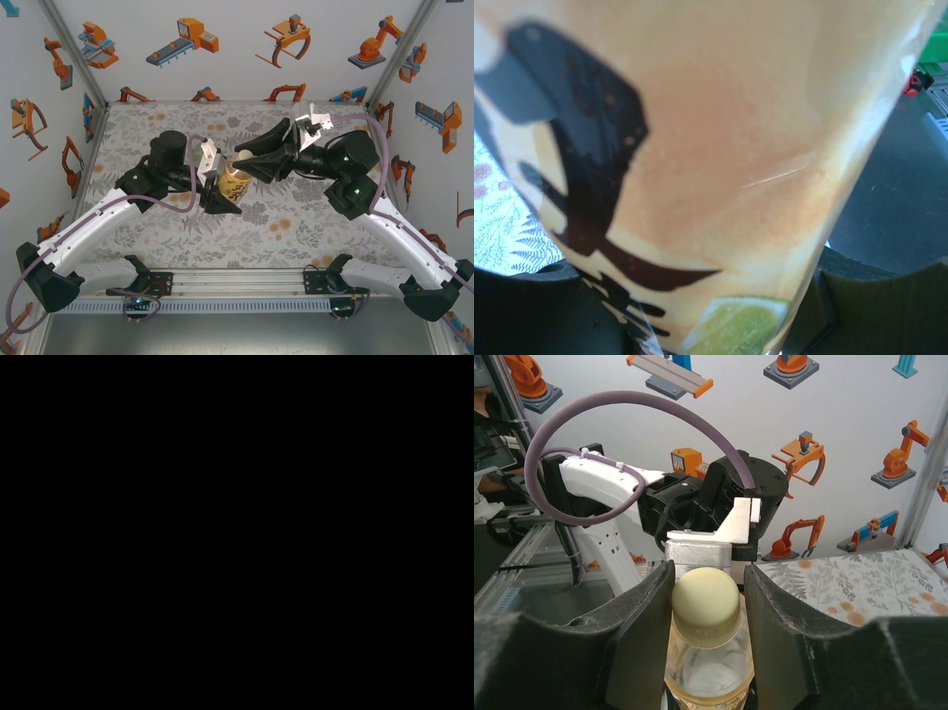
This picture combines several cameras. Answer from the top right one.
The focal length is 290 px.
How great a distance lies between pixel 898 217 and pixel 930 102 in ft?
1.12

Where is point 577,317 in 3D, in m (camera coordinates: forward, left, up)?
(0.064, 0.029, -0.031)

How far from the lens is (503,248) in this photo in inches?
17.10

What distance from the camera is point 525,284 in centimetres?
4.8

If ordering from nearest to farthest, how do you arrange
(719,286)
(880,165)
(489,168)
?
(719,286) < (489,168) < (880,165)

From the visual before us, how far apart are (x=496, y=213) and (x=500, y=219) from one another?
0.053 ft

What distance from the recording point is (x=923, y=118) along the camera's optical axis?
62.6 centimetres

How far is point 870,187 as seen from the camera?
0.53m

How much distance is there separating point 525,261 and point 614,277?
45.0cm

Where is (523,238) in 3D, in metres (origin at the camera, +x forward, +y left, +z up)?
(0.443, 0.284, -0.093)

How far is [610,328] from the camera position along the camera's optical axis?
7.9 centimetres

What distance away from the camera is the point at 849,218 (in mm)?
495

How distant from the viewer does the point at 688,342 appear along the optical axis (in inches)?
2.98

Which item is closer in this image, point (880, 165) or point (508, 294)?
point (508, 294)

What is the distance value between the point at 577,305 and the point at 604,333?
17mm

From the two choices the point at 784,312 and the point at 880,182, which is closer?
the point at 784,312

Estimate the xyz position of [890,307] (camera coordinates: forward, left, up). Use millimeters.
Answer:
(47, -30, -21)

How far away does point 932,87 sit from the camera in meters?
0.67

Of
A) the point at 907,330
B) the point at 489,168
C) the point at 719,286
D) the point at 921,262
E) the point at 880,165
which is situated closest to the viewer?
the point at 907,330

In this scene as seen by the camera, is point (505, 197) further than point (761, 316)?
Yes

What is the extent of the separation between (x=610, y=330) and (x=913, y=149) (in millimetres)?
675

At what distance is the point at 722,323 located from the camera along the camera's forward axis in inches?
2.82
